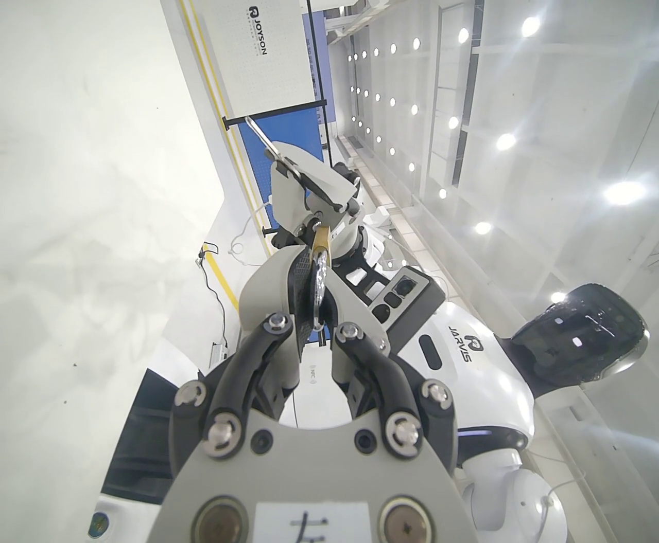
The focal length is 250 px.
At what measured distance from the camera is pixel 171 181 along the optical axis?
0.440 metres

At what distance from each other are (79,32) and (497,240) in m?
5.645

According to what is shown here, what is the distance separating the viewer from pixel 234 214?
2682mm

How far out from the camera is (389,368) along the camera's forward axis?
0.258 feet

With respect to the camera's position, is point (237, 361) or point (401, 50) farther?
point (401, 50)

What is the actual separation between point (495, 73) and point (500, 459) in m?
5.371

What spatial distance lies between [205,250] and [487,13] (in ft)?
17.730

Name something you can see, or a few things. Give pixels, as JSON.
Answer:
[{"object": "thin silver key", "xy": [262, 139]}]

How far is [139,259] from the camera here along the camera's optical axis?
0.335 meters

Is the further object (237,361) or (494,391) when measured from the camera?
(494,391)

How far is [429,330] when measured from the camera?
0.473 meters

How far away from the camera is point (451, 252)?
223.96 inches

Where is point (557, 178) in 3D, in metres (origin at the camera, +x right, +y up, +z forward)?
(3.408, 1.337, 3.323)

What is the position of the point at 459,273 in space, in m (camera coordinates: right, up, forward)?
(3.185, -0.057, 5.594)

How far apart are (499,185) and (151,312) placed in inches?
211.81

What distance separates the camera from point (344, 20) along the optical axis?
17.261 ft

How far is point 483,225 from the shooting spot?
4.767 m

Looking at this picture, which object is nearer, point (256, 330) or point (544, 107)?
point (256, 330)
